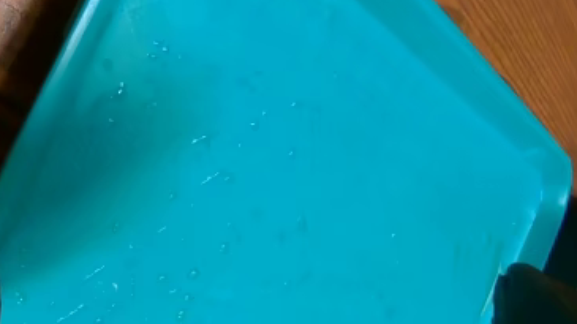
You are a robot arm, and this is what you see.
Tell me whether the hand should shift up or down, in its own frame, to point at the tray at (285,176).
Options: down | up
down

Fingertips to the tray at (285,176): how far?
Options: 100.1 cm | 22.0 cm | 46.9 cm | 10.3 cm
10.3 cm

